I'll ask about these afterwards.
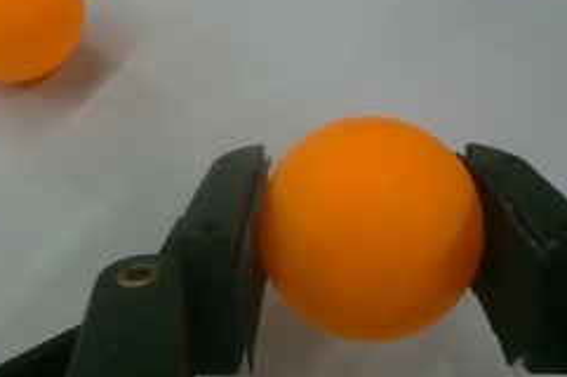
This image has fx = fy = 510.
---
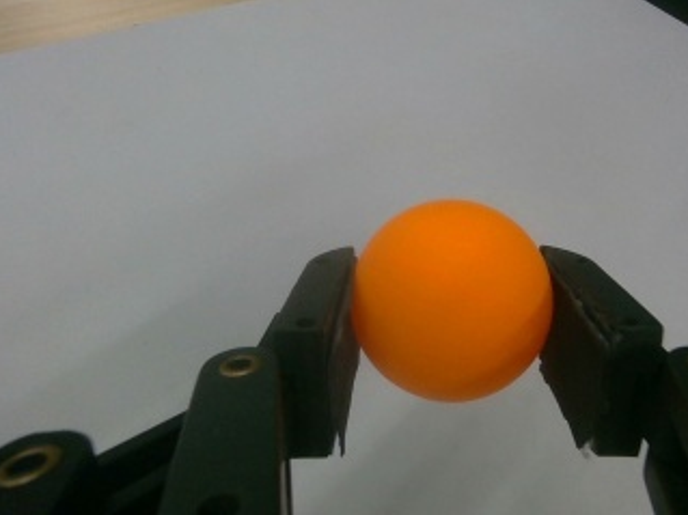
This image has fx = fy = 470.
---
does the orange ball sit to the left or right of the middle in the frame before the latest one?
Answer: right
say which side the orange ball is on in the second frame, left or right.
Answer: right
